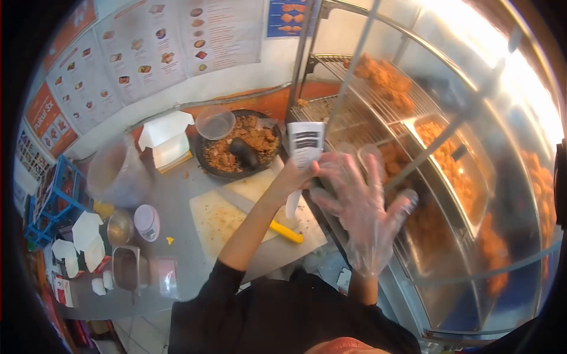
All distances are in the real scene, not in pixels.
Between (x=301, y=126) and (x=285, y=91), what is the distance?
63.7cm

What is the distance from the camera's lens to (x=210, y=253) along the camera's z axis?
54.0 centimetres

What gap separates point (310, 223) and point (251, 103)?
0.611 meters

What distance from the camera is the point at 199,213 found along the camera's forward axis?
598 millimetres

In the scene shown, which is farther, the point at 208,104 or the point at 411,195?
the point at 208,104

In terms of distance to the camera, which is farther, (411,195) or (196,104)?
(196,104)

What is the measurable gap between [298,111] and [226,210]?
471mm

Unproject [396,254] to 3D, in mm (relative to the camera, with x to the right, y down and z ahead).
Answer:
(311, 212, 452)

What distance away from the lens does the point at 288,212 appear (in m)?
0.351

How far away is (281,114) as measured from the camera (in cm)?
92.6

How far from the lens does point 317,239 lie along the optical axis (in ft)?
2.072

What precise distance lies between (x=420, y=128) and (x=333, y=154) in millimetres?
306

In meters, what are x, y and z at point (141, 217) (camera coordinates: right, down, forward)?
(-0.602, 0.134, 0.525)

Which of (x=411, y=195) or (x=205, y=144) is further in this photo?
(x=205, y=144)

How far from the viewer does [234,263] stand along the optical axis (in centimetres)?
35.6

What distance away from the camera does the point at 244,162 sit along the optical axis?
2.149 feet

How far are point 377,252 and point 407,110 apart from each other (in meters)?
0.418

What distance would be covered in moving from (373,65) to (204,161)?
0.708 meters

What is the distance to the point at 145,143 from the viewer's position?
0.602 m

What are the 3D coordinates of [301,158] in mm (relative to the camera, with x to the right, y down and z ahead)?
(15, -47, 329)

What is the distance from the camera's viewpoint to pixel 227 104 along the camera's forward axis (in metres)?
0.739
